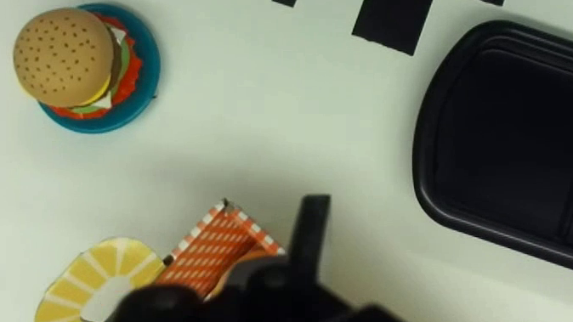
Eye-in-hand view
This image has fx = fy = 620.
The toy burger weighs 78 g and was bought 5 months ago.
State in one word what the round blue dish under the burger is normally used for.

Serving

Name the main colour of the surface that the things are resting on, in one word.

White

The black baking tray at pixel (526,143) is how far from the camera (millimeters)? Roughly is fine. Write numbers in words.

Four hundred forty-seven millimetres

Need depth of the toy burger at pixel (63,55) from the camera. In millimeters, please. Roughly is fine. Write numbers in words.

Four hundred forty-two millimetres

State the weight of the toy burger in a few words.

78 g

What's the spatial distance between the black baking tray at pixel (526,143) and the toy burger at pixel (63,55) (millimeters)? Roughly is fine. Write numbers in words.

Three hundred thirty-two millimetres

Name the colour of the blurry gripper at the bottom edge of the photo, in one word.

Black

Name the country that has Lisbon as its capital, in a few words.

Portugal

